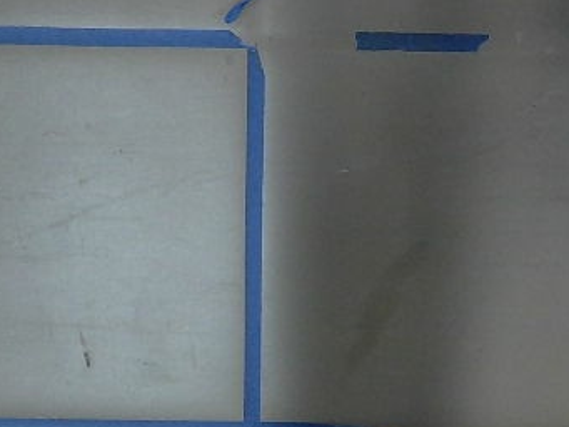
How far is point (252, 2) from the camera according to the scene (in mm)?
428

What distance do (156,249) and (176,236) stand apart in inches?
0.58

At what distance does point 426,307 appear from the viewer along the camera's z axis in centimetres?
46.8

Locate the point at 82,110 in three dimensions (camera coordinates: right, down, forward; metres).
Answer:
(-0.116, -0.059, 0.443)

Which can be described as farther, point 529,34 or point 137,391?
point 137,391

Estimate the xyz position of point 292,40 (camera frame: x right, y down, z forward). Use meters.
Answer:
(0.005, -0.097, 0.433)

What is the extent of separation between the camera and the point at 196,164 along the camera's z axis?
449mm

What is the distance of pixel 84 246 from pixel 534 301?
27.2 centimetres

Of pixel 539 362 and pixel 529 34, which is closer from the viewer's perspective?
pixel 529 34

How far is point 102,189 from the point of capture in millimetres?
453

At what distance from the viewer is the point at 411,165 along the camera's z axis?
44.8 cm

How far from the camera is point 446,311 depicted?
468mm

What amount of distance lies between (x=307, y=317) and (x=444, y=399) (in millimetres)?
101

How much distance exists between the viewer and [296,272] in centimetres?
46.4

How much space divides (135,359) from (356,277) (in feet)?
0.474

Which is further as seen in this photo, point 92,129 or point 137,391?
point 137,391

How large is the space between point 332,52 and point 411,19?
0.155 ft

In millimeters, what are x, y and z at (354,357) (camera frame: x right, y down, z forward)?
(43, 89, 476)

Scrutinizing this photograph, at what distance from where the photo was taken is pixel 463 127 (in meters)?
0.443

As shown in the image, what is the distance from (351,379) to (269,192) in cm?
12.8

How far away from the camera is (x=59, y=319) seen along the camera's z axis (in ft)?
1.549
